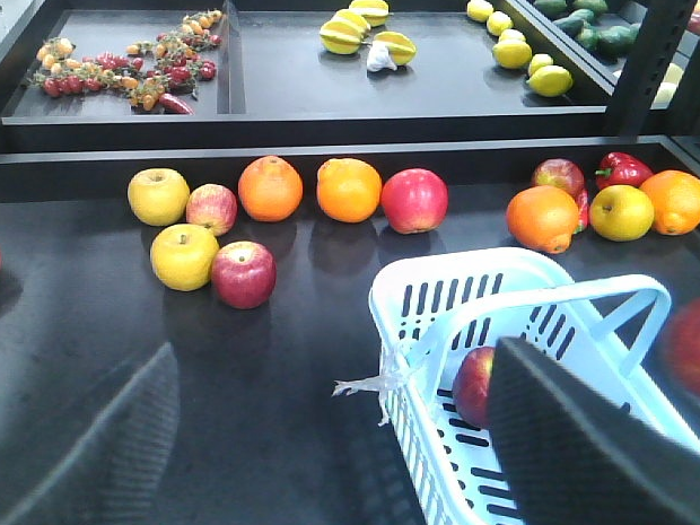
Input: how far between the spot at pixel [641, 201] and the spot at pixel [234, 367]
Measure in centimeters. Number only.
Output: 58.6
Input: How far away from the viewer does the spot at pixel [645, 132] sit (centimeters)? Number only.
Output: 102.9
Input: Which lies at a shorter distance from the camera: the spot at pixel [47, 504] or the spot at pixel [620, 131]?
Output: spot at pixel [47, 504]
